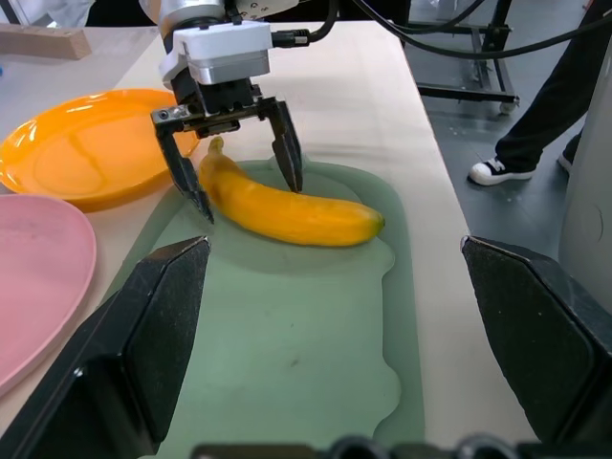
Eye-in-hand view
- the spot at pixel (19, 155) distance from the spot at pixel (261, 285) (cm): 28.6
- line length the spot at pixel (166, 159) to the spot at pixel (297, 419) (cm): 19.0
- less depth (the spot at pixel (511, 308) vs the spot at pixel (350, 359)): spot at pixel (511, 308)
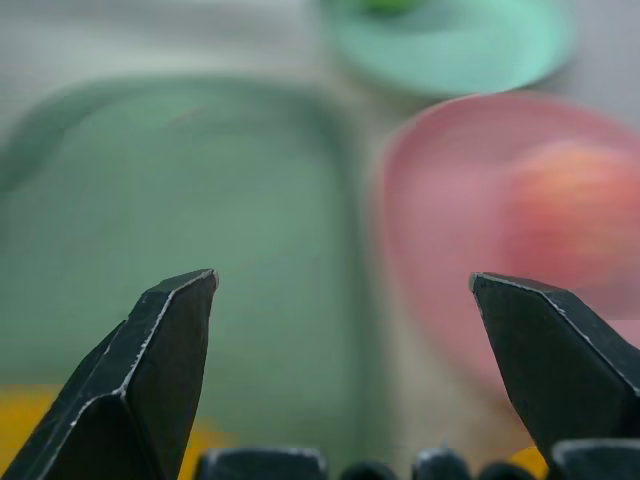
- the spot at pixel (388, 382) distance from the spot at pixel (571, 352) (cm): 11.3
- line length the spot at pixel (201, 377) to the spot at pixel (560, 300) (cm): 7.4
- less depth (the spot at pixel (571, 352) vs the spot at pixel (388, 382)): spot at pixel (571, 352)
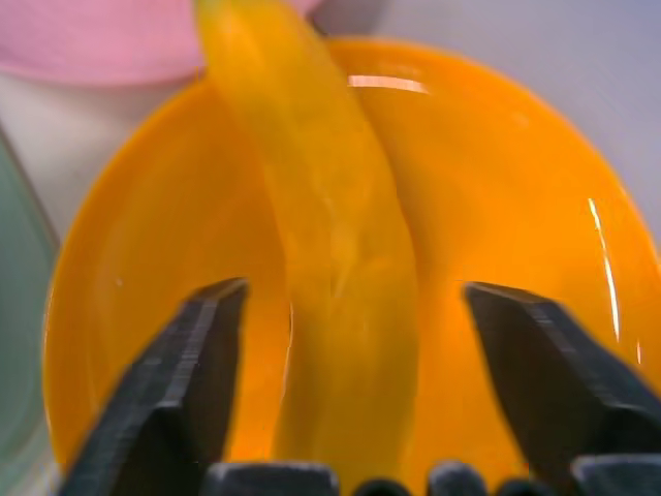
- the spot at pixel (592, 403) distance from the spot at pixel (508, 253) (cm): 10.3
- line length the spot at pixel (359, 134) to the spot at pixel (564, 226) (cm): 9.2
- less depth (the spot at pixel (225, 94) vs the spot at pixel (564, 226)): spot at pixel (225, 94)
